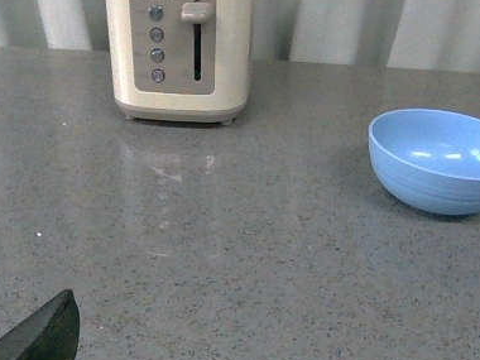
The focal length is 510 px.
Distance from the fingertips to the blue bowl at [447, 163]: 42.3 cm.
